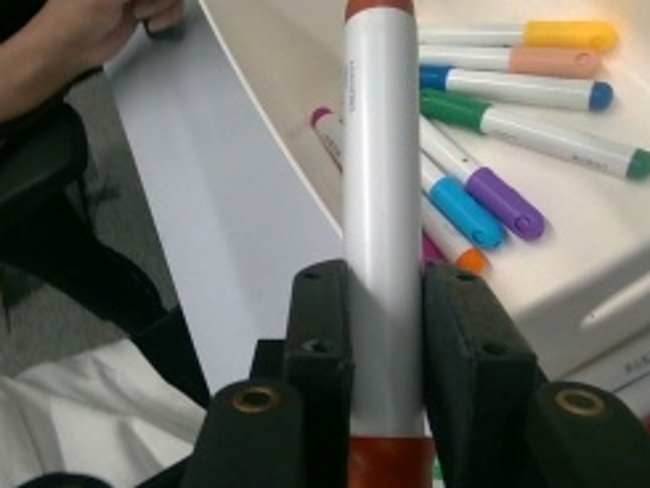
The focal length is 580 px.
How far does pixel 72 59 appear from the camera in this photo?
1.424ft

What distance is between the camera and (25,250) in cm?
52.2

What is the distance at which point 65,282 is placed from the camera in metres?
0.578

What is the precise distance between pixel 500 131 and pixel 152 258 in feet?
3.707

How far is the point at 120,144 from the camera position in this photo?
4.943 feet

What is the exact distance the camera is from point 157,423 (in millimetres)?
428

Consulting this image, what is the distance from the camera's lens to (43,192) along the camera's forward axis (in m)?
0.443

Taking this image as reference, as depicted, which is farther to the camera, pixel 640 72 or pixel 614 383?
pixel 640 72

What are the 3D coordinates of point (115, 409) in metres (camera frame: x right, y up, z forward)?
(-0.162, -0.129, 0.441)

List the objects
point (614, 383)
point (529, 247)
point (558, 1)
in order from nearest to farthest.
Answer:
point (614, 383) < point (529, 247) < point (558, 1)

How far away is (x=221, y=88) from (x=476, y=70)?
7.76 inches

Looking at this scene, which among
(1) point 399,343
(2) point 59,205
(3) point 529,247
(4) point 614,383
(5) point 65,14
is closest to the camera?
(1) point 399,343

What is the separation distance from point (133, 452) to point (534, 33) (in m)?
0.380

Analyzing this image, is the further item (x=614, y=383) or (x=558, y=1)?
(x=558, y=1)

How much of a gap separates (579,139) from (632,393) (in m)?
0.127

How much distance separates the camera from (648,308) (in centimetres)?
22.0

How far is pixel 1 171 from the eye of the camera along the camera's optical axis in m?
0.449

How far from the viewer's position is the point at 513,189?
297mm

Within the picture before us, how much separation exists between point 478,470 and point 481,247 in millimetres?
240

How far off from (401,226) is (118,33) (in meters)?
0.406

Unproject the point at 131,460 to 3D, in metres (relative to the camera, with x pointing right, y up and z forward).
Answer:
(-0.138, -0.155, 0.406)

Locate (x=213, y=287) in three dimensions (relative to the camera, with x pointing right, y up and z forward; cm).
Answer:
(-7.2, -2.9, 37.5)

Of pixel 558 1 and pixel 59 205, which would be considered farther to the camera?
pixel 59 205
